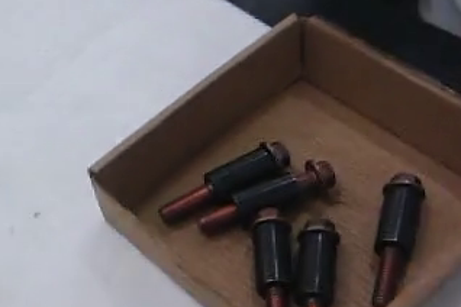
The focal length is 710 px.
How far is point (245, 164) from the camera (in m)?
0.36
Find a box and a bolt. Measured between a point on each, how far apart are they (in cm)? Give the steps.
Box: at (312, 89), depth ~ 41.0 cm
Bolt: at (261, 164), depth ~ 36.2 cm
Offset in the image plane ~ 5.9 cm
Depth offset = 41.0 - 36.2 = 4.8 cm
Distance = sqrt(offset in the image plane**2 + depth offset**2) = sqrt(5.9**2 + 4.8**2) = 7.6 cm
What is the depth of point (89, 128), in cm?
40.8
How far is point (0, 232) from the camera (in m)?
0.37
